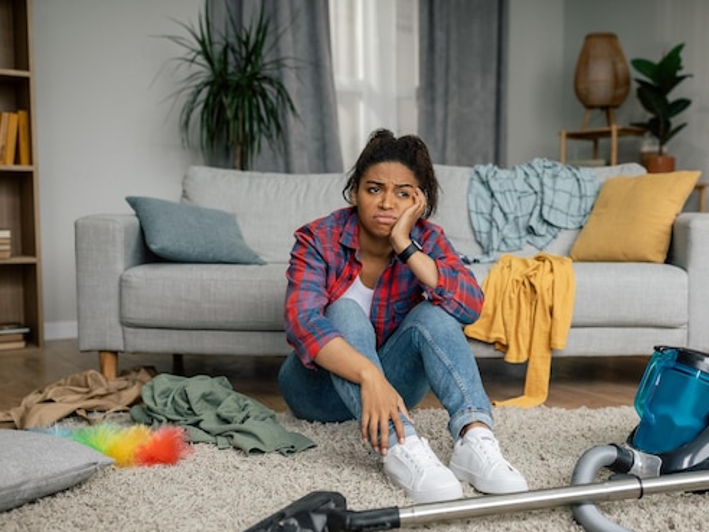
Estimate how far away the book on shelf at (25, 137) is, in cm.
354.3
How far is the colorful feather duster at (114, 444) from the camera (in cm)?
168.1
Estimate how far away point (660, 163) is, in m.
4.508
